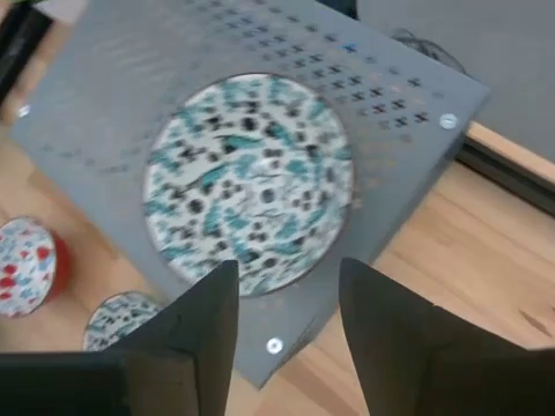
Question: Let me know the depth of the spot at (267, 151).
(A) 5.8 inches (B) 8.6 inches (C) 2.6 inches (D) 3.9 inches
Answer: (B)

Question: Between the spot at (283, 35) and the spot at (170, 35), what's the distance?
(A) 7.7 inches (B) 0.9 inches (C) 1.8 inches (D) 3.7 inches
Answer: (D)

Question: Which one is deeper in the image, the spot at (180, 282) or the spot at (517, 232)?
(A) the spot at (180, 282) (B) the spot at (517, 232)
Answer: (B)

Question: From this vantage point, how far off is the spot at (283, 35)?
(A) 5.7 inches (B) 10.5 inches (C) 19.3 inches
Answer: (B)

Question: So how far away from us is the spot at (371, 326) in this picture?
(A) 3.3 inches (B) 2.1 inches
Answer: (A)

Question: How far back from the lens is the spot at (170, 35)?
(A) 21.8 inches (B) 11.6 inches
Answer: (B)

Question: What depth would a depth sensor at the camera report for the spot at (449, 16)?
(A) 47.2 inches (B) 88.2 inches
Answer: (A)

